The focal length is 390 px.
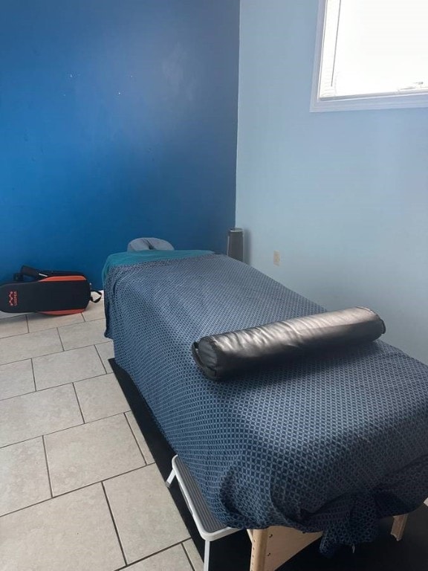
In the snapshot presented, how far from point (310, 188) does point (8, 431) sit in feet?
6.83

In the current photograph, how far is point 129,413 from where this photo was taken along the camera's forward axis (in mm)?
1797

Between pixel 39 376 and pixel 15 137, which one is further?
pixel 15 137

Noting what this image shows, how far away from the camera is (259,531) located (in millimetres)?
966

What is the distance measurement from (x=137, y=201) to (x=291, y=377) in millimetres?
2216

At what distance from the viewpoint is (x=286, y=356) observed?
1.10 metres

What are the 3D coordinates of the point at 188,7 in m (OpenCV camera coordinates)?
(-0.18, -1.92, 2.67)

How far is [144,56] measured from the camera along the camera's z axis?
266 cm

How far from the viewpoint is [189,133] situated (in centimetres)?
297

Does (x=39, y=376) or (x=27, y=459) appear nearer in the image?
(x=27, y=459)

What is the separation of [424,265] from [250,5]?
2.21 meters

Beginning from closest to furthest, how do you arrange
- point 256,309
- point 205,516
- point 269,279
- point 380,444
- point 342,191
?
point 380,444 < point 205,516 < point 256,309 < point 269,279 < point 342,191

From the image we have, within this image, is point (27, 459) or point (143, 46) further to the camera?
point (143, 46)

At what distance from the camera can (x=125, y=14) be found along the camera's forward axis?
8.27 ft

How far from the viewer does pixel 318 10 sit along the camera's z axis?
2.15m

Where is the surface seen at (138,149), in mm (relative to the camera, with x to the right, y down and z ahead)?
(-553, -999, 2834)

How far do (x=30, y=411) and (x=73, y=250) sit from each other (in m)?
1.36

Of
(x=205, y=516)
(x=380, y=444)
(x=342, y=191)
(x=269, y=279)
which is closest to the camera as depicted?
(x=380, y=444)

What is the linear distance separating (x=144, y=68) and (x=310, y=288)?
1.90 metres

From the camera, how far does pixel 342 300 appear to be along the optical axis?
231 centimetres

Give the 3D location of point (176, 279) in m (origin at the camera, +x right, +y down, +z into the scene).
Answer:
(-0.17, -0.03, 1.77)

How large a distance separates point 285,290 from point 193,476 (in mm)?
860

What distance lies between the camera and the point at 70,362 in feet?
7.17
